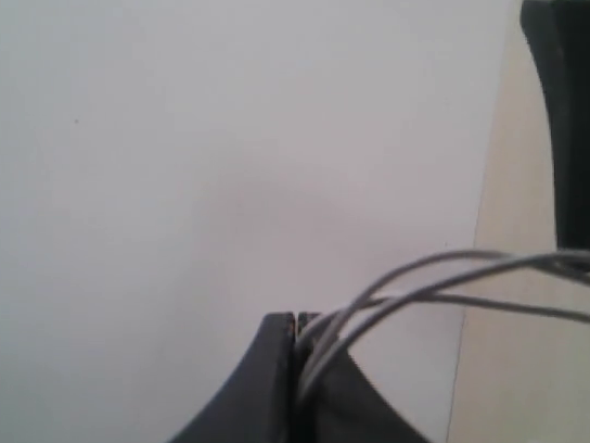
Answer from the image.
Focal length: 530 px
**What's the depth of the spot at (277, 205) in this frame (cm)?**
61.8

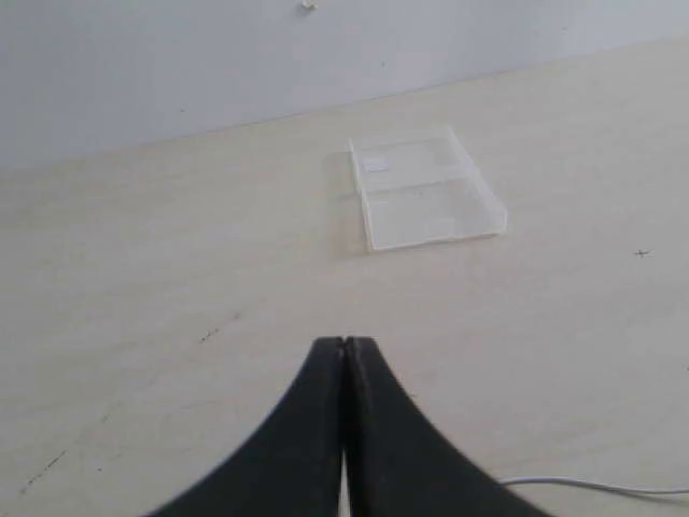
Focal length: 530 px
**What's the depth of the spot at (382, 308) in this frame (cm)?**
37.7

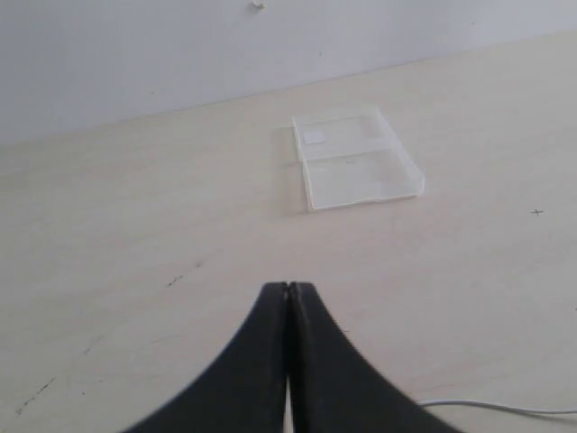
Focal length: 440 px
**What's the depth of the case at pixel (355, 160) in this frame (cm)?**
49.4

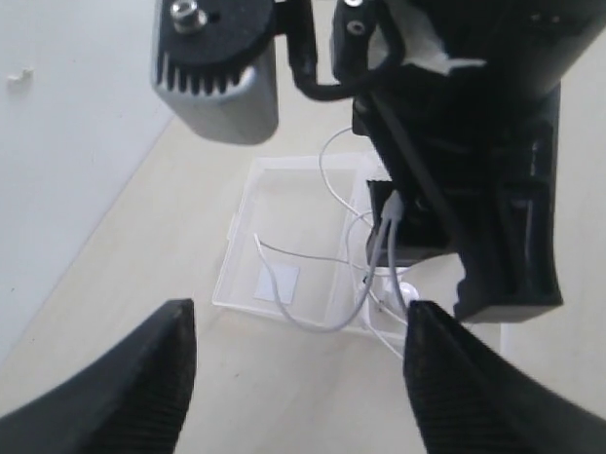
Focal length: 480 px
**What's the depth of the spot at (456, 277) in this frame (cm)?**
26.2

